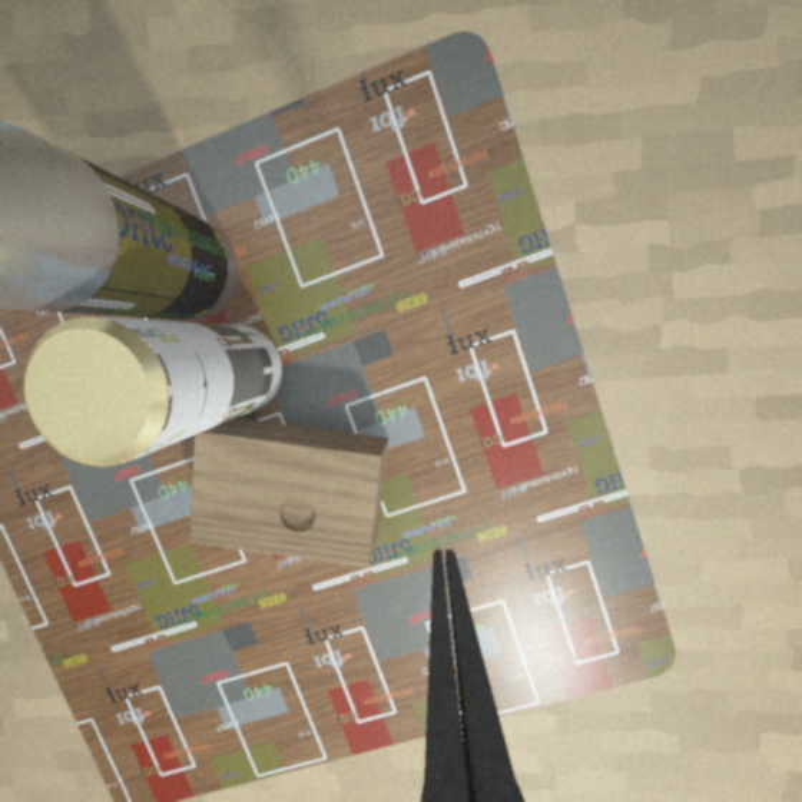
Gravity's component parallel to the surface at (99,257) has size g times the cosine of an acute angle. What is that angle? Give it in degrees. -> 0 degrees
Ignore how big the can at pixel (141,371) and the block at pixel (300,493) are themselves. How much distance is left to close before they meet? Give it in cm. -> 0.6 cm
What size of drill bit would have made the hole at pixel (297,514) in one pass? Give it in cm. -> 2.0 cm
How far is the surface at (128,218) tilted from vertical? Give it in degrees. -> 0 degrees
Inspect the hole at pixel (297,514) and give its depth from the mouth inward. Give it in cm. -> 0.4 cm
